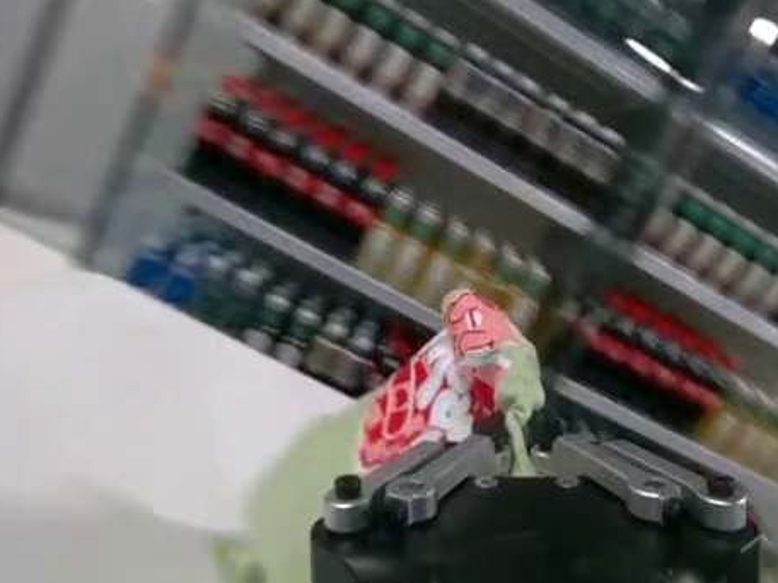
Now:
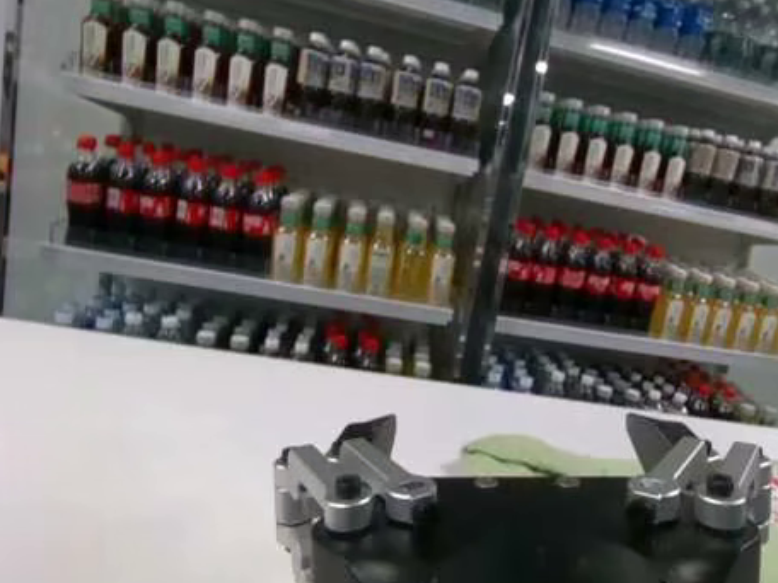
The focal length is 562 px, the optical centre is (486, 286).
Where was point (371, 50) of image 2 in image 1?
[523, 79]
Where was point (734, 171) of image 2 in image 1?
out of view
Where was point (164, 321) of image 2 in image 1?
[242, 275]
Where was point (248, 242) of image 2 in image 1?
[344, 226]
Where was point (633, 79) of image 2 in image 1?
[763, 184]
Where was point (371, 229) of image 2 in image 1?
[467, 253]
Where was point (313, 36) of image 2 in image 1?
[472, 48]
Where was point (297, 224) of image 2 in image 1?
[397, 224]
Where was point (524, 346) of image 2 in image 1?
[563, 403]
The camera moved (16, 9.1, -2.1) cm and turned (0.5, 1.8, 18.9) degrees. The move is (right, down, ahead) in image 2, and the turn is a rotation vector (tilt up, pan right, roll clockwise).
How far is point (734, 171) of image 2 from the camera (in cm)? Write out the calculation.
Match in image 1: out of view, so can't triangulate
Depth by eye ≈ 147.3 cm
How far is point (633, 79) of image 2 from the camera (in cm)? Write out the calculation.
Match in image 1: (763, 184)
Lens distortion: small
Without the rotation = (763, 184) rotated by (-0.5, -1.8, -18.9) degrees = (695, 110)
Disparity in x = 695 − 633 = 62 px
Pixels from centre = 695 − 486 = 209 px
Depth = (focal length × move right − pixels from centre × move ahead) / disparity = (562 × 16 − 209 × (-2.1)) / 62 = (8992 − (-438.9)) / 62 = 9430.9 / 62 = 152.1 cm
